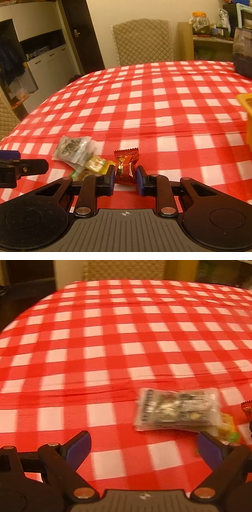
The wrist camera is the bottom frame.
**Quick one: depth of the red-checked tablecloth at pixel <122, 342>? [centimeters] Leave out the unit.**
30.4

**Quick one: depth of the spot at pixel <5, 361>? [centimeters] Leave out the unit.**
26.9

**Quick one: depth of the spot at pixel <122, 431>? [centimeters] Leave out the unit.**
20.4

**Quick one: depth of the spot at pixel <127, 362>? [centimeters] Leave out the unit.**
27.4

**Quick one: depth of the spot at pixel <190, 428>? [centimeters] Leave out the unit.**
18.9

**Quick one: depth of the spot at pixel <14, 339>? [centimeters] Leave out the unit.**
30.9

